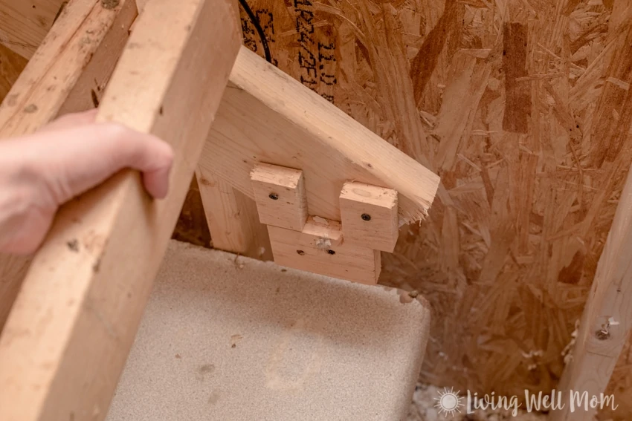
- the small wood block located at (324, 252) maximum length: 11.8 centimeters.
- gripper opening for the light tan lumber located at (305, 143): 10.5 centimeters.
